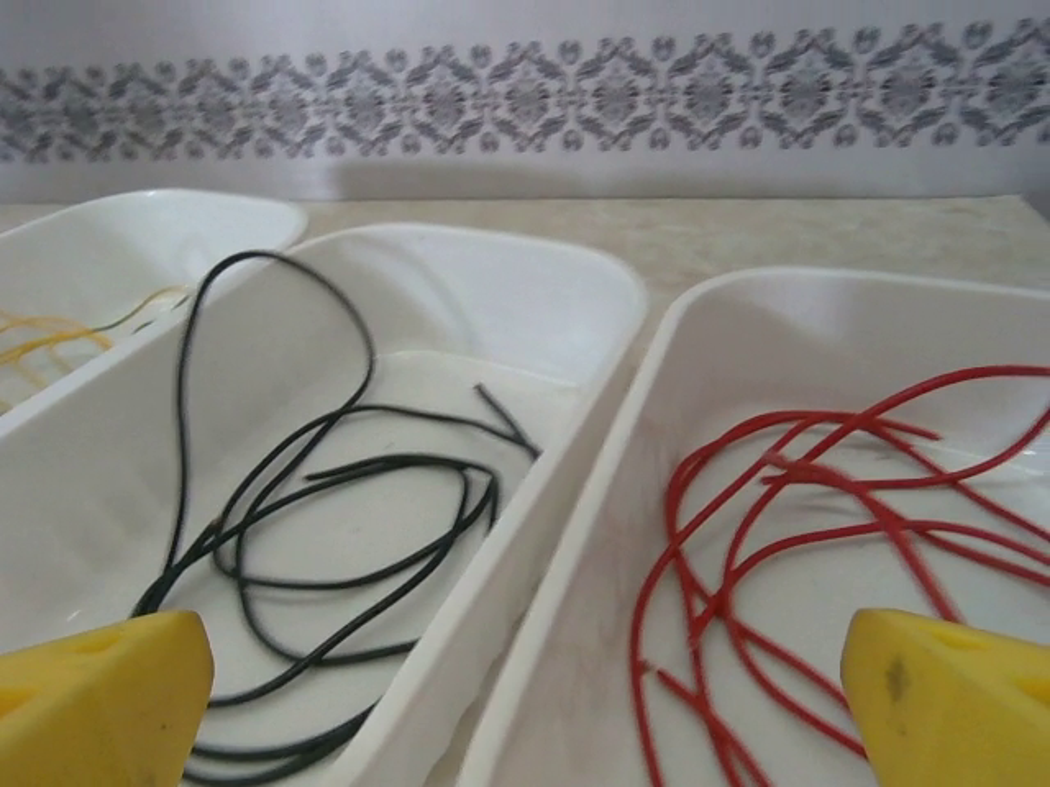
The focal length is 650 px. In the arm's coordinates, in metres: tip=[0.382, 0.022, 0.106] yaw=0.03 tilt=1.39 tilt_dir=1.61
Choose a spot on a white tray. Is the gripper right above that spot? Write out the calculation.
White tray: at (763, 340)
Going straight down, the gripper lands: below the picture
Error right in the picture ≈ 0.088 m
Error up in the picture ≈ 0.157 m
Picture right, in the arm's axes = (cos(yaw), sin(yaw)) = (cos(0.03), sin(0.03)) = (1.000, 0.030)
Picture up, in the arm's axes = (-sin(yaw), cos(yaw)) = (-0.030, 1.000)
Move = error right * picture right + error up * picture up = 0.088 * (1.000, 0.030) + 0.157 * (-0.030, 1.000) = (0.083, 0.160) m
New position = tip + move = (0.382, 0.022) + (0.083, 0.160) = (0.465, 0.182) m
Distance to move = sqrt(0.083^2 + 0.160^2) = 0.180 m
Lined up (within 0.02 m)? 0.180 >= 0.02, so no
